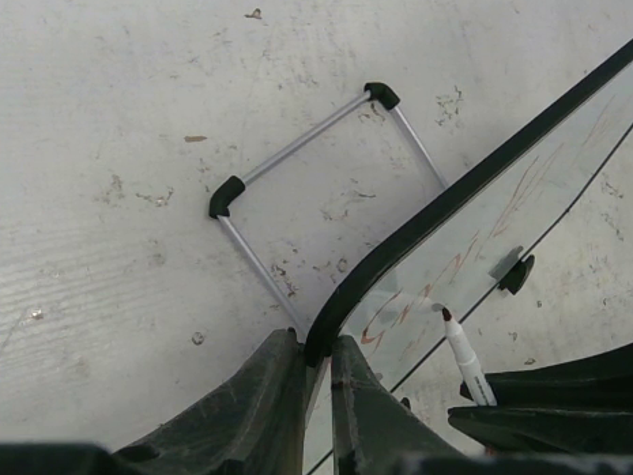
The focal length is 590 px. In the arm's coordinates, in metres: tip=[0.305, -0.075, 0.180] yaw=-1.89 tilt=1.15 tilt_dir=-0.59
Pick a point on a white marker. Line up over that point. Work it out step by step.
White marker: pixel (481, 392)
Spot straight below the gripper: (154, 368)
Gap right in the image ≈ 0.145 m
Gap up in the image ≈ -0.011 m
Image right, in the arm's axes = (cos(yaw), sin(yaw)) = (cos(-1.89), sin(-1.89)) = (-0.314, -0.949)
Image up, in the arm's axes = (-sin(yaw), cos(yaw)) = (0.949, -0.314)
Move = gap right * image right + gap up * image up = 0.145 * (-0.314, -0.949) + (-0.011) * (0.949, -0.314) = (-0.056, -0.134) m
New position = tip + move = (0.305, -0.075) + (-0.056, -0.134) = (0.249, -0.209) m
Length of the move = sqrt((-0.056)^2 + (-0.134)^2) = 0.145 m
Lined up before moving (within 0.02 m)? 0.145 >= 0.02, so no
